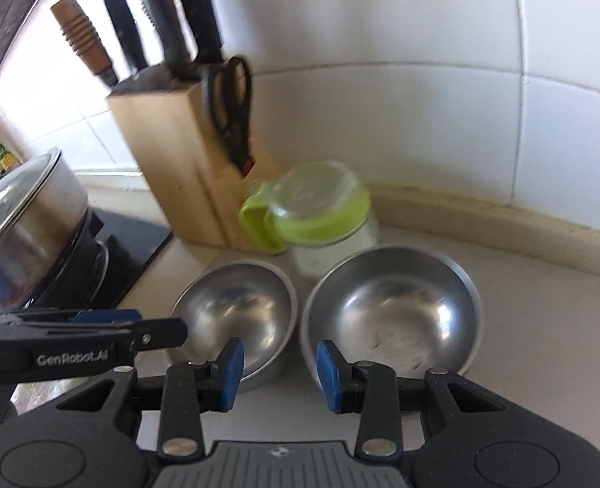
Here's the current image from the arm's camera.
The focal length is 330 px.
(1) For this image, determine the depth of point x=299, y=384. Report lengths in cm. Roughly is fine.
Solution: 26 cm
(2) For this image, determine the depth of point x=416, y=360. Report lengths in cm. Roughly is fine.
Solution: 22 cm
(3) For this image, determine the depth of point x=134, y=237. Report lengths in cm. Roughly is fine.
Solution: 48 cm
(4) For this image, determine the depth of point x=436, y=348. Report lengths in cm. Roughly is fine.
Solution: 21 cm
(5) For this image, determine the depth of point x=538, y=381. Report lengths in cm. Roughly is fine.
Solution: 20 cm
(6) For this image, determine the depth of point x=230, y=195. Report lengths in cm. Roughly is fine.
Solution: 32 cm
